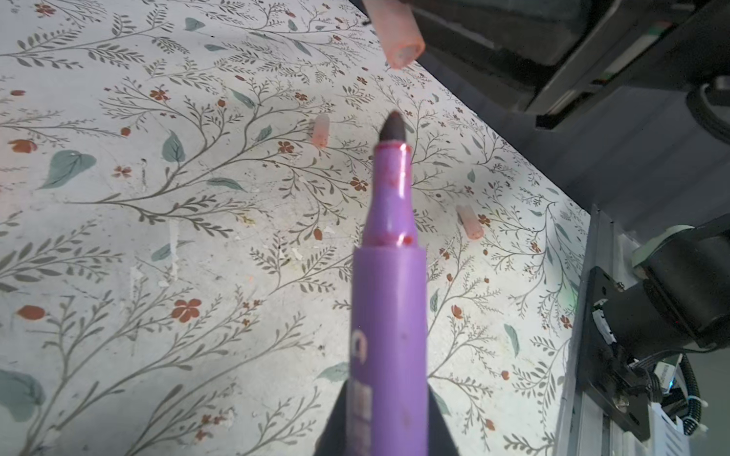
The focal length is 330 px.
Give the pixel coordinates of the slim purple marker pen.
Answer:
(388, 301)

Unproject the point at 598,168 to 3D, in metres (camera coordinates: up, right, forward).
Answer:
(0.098, 0.415, 0.556)

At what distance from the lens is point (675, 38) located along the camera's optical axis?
8.5cm

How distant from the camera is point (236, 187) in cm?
25.7

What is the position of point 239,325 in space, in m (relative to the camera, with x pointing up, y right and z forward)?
(-0.053, -0.072, 0.200)

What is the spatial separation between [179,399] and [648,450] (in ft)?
1.201

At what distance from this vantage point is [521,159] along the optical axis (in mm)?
551

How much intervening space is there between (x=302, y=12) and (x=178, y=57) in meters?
0.266

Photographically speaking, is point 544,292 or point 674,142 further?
point 674,142

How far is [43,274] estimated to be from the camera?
174 millimetres

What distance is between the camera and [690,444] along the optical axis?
0.309 meters

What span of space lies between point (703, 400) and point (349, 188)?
1.493 feet

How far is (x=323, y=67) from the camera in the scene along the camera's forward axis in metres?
0.432

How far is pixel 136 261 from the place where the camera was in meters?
0.196

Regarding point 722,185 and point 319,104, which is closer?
point 319,104

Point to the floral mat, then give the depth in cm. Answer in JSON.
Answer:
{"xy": [117, 271], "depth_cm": 18.9}

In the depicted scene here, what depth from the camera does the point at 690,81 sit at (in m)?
0.112

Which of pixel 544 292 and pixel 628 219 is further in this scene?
pixel 628 219

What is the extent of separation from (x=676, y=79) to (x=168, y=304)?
0.252 metres
